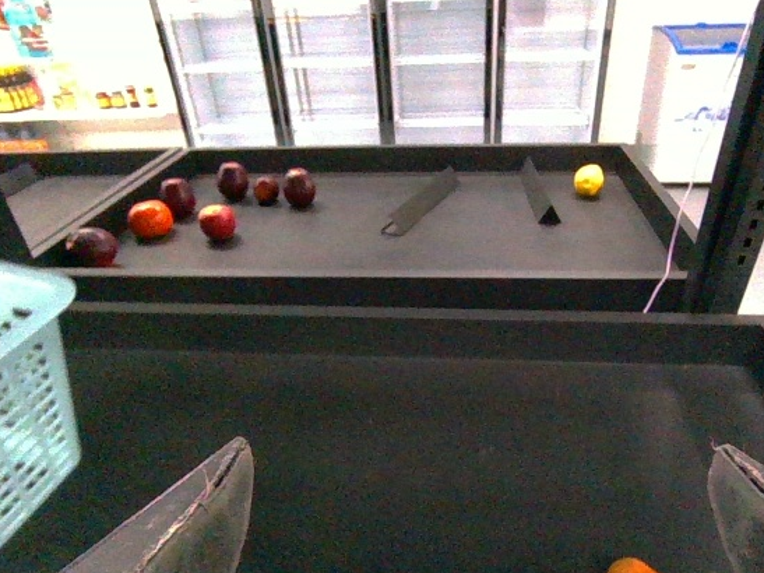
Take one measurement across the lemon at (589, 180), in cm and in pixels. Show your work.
Real size ≈ 8.1 cm
Opposite edges: (589, 164), (589, 199)
Size in pixels = 199 - 164 = 35 px
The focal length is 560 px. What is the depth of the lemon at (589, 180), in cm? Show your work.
Distance = focal length × real size / size in pixels = 560 × 8.1 / 35 = 129.6 cm
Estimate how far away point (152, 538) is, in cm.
7.2
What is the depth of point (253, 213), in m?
1.282
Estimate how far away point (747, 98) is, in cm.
65.6
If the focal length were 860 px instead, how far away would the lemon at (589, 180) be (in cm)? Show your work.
Distance = focal length × real size / size in pixels = 860 × 8.1 / 35 = 199.0 cm
